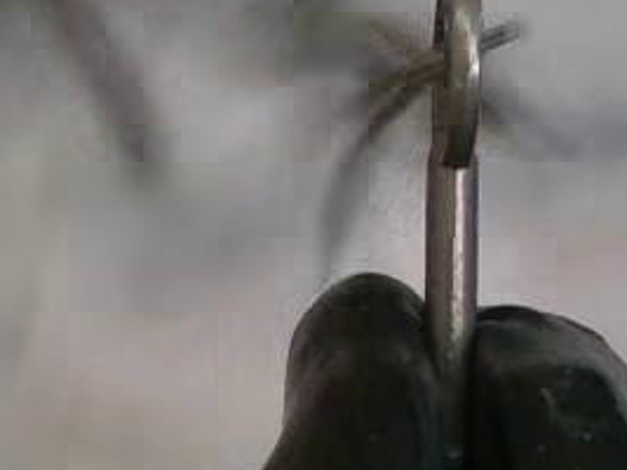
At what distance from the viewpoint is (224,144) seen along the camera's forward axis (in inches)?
31.54

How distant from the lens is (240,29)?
2.715 feet

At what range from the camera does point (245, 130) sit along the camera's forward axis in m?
0.80

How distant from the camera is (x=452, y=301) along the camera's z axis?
0.289 feet

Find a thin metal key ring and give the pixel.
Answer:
[452, 99]

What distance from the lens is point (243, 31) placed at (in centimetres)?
82.6

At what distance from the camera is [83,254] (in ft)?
2.58

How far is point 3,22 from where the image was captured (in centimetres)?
85.7

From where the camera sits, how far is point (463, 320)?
87 mm
